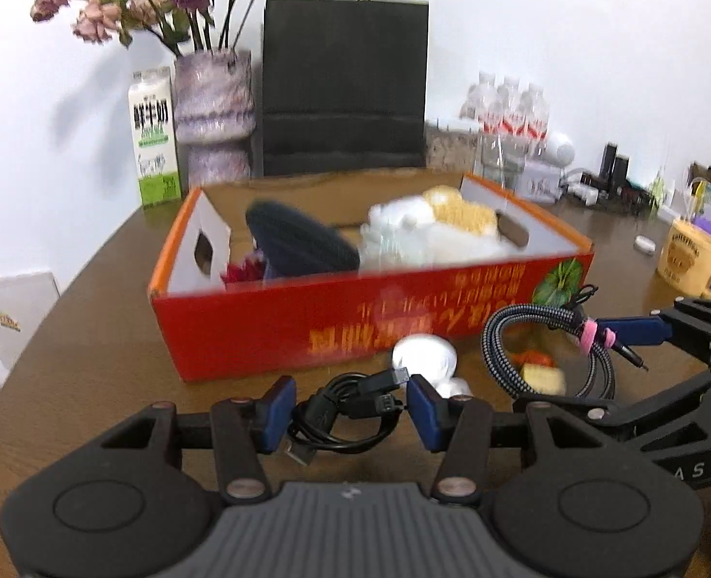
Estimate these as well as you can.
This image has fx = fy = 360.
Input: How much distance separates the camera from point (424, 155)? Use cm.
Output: around 56.7cm
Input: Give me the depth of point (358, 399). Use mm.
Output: around 151mm
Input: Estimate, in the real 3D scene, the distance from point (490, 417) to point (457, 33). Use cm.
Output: around 71.4cm
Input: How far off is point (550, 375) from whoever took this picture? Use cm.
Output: around 21.2cm
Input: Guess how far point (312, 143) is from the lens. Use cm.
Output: around 52.5cm
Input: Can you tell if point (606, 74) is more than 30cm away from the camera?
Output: yes
